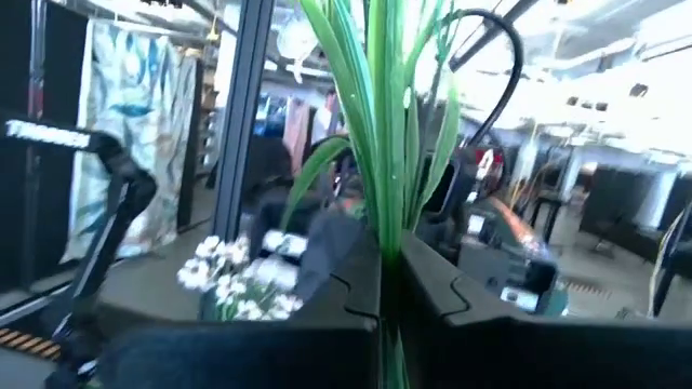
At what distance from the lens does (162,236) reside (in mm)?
3210

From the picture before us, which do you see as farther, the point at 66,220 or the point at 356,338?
the point at 66,220

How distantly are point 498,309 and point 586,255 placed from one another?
5860 millimetres

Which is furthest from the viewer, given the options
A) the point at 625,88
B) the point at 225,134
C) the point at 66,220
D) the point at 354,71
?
the point at 625,88

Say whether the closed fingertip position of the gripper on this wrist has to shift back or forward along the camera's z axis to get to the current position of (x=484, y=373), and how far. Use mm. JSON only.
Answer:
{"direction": "back", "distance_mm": 63}

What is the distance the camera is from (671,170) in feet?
13.036

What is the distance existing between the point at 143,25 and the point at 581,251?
19.008ft

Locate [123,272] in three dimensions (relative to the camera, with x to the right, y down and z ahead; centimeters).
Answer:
(-169.9, 62.4, 267.8)

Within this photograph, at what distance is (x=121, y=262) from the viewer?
2.839 meters

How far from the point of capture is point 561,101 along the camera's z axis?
426.0 cm

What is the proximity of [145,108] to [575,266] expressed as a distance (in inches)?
215.11

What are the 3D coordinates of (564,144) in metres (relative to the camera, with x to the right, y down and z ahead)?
(2.740, -0.592, 4.325)

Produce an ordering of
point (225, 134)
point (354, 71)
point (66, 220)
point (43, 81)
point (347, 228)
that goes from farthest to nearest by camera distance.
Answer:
point (66, 220), point (43, 81), point (225, 134), point (347, 228), point (354, 71)

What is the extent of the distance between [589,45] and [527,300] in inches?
199.76

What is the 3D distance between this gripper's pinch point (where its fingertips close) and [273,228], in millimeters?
134

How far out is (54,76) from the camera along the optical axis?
207.0 centimetres

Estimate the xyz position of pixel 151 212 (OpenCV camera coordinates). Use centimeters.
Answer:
(-163.0, 17.3, 295.0)

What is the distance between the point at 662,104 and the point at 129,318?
5422mm

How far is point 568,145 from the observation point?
4.317 meters

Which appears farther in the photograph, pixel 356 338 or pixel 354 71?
pixel 354 71

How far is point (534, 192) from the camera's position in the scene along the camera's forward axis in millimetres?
4587

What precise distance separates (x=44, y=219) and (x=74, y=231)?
7.56 inches

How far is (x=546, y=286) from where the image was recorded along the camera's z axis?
0.207 metres

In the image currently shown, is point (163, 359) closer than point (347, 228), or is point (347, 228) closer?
point (163, 359)

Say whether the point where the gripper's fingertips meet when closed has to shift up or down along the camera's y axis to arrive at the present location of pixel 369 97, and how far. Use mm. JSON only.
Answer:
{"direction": "up", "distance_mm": 45}

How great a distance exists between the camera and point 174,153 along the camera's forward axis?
3.043m

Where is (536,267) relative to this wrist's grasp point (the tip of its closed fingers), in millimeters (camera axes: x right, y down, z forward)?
(102, 26, 95)
